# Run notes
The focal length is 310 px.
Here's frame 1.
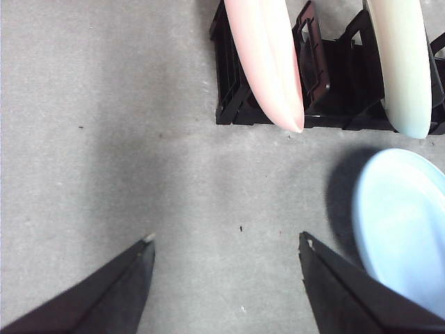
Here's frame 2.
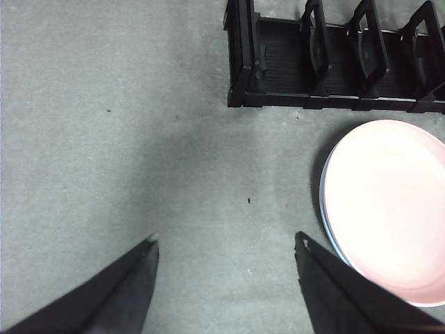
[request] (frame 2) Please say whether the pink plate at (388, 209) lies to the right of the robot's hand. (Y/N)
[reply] Y.
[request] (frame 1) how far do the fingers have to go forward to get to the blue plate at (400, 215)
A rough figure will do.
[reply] Approx. 222 mm.
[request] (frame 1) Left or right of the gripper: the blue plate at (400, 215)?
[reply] Right.
